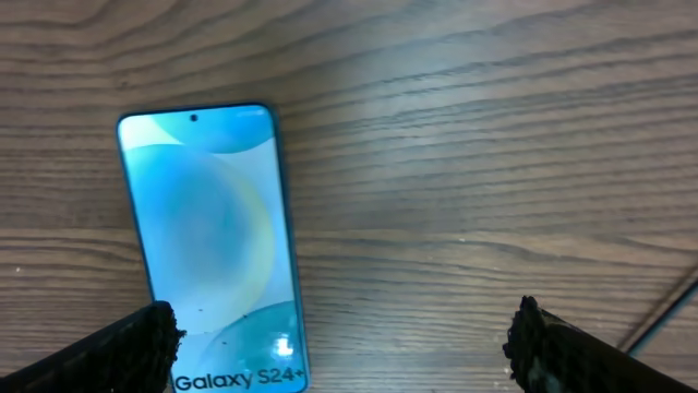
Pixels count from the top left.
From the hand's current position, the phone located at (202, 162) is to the left.
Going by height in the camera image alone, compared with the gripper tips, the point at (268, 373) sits lower.
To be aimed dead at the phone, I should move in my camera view up.
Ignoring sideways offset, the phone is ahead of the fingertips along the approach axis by 3.4 in.
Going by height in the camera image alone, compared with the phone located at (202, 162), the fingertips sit lower.
